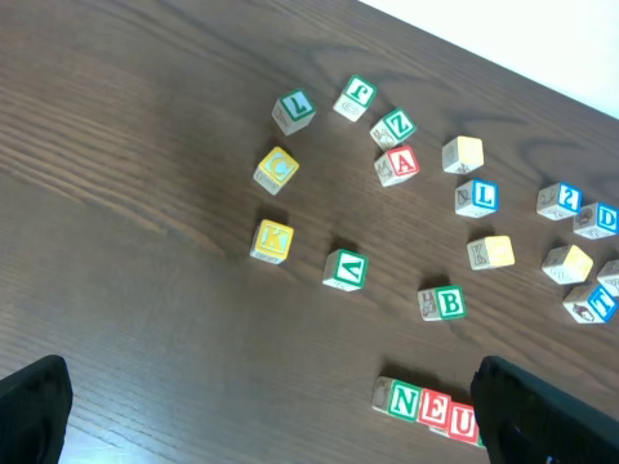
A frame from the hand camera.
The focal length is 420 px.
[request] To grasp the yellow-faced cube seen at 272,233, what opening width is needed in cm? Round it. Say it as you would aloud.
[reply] Three centimetres
